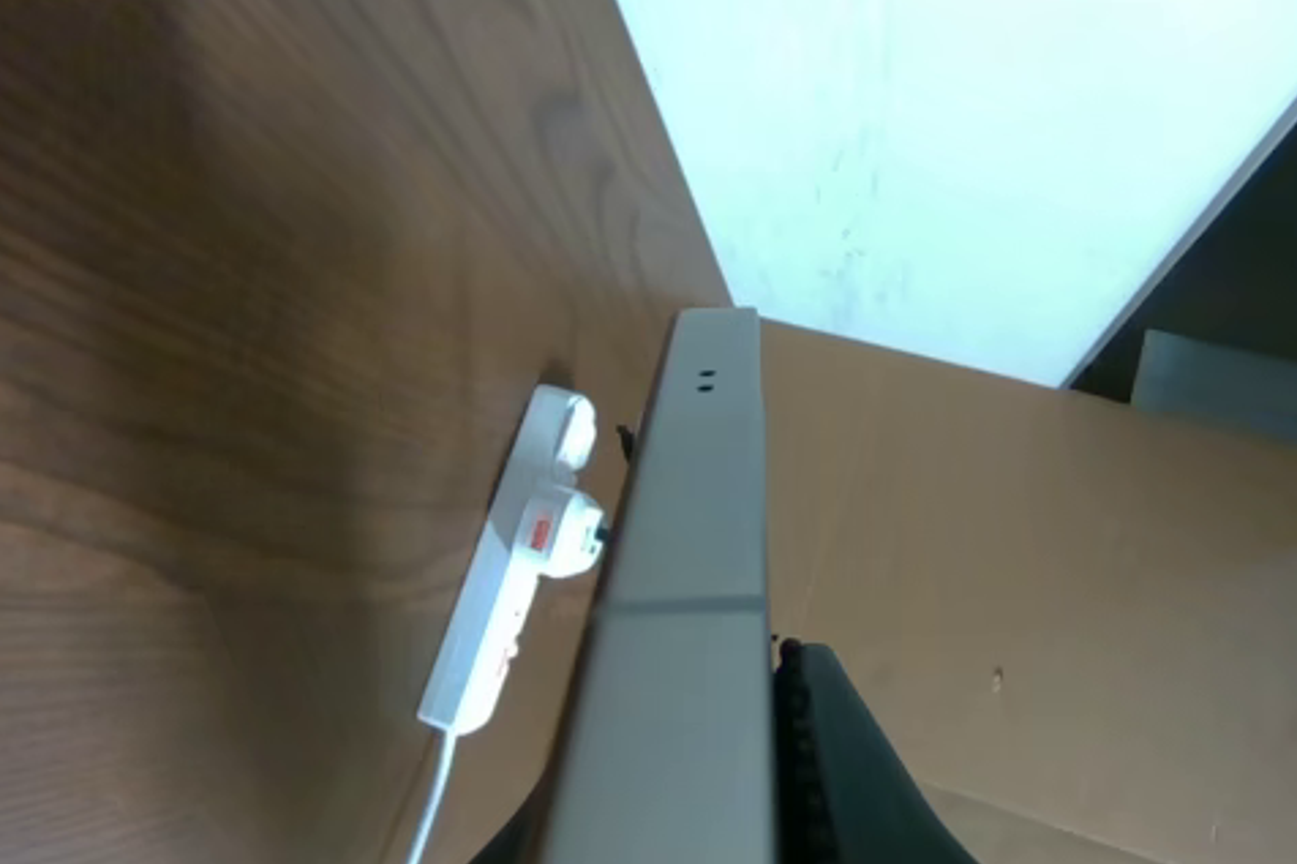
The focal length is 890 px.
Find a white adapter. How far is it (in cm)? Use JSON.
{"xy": [543, 519], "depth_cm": 49.6}
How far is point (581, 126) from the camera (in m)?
0.505
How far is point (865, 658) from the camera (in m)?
0.867
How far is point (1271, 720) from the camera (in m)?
0.789
